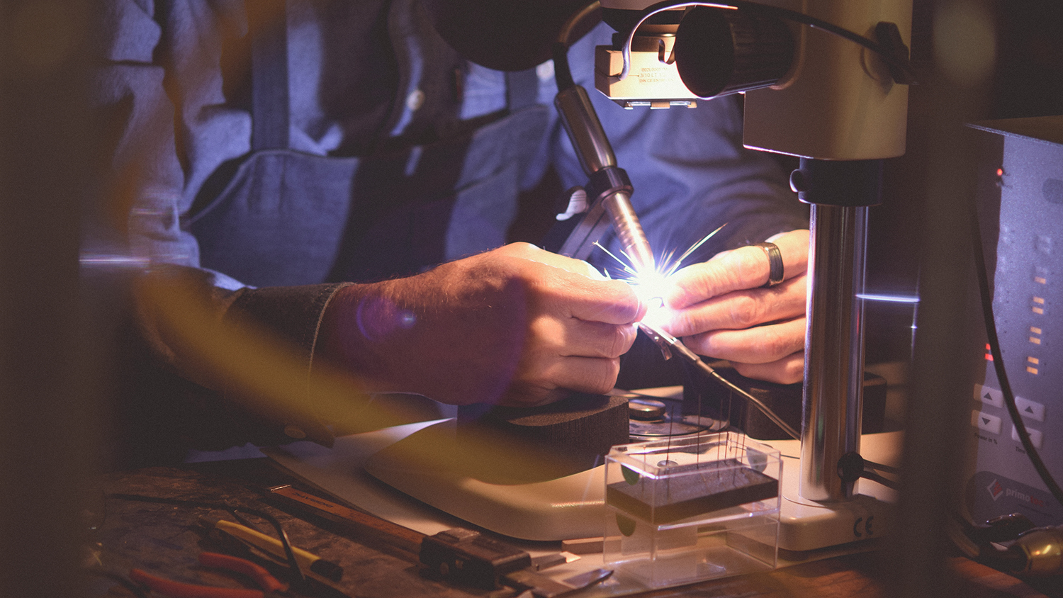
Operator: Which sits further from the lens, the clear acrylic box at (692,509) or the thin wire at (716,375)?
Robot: thin wire
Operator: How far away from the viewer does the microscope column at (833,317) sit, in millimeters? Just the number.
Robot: 472
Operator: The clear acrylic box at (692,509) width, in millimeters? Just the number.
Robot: 67
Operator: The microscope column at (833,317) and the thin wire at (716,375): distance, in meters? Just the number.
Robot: 0.097
